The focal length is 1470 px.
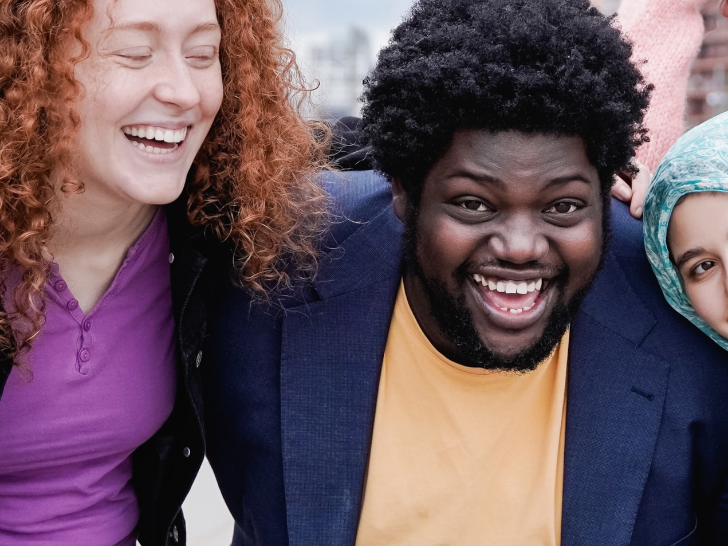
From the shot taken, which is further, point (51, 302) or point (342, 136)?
point (342, 136)

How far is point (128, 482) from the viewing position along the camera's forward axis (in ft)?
9.37

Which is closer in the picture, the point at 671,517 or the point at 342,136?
the point at 671,517

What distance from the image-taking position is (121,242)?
2759 millimetres

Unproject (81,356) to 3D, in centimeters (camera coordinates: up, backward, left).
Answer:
(-15, -266, 50)

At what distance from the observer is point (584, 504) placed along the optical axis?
2.42m

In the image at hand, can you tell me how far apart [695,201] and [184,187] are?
99 centimetres

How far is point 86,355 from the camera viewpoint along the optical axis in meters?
2.66

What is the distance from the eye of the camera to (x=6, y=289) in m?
2.59

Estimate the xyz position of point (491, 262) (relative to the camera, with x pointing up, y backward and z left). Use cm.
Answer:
(2, -234, -21)

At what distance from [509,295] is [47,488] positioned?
0.94m

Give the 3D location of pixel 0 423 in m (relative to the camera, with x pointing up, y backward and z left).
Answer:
(-0.26, -2.60, 0.63)

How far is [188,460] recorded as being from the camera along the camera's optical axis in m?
2.85

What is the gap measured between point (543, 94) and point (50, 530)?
1199 millimetres

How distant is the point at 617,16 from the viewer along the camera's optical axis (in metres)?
3.06

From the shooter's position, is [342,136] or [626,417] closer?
[626,417]

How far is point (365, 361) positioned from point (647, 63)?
1098 mm

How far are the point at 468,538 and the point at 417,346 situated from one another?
34cm

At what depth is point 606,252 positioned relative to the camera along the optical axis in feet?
8.34

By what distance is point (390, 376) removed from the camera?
2.55 metres

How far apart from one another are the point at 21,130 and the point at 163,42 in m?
0.30
